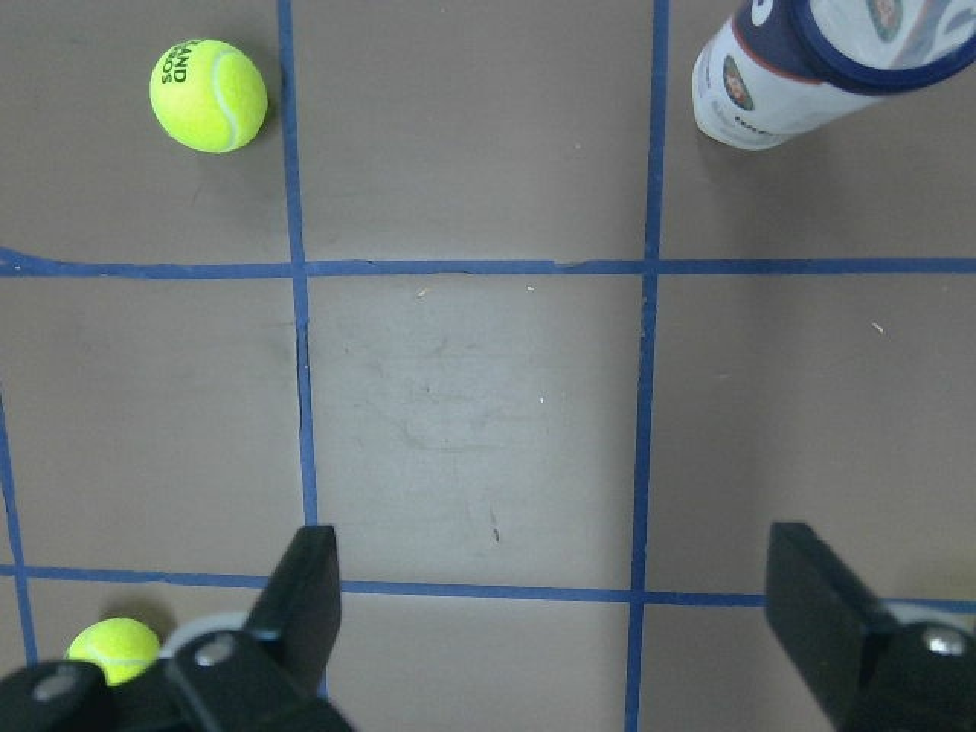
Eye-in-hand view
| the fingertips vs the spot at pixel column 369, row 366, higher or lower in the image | Lower |
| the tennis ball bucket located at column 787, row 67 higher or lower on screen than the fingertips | Higher |
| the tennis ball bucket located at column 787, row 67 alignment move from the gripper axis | Right 3.7 in / up 4.9 in |
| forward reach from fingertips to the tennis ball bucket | 5.5 in |
